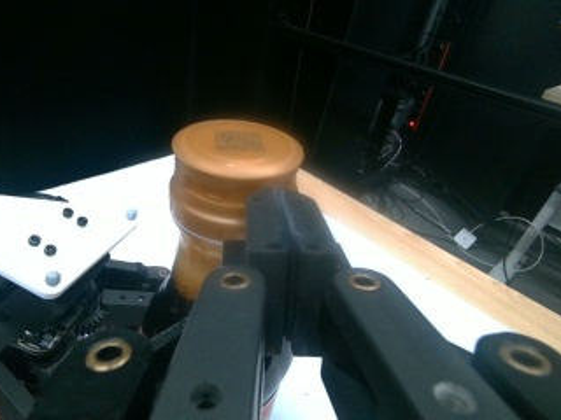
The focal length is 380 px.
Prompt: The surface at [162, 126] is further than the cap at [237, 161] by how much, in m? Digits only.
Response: 0.980

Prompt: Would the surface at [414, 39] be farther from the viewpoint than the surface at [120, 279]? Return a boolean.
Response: True

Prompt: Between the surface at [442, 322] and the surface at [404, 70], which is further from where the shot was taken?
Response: surface at [404, 70]

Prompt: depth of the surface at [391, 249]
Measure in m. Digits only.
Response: 0.506

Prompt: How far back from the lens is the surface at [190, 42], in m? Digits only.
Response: 1.044

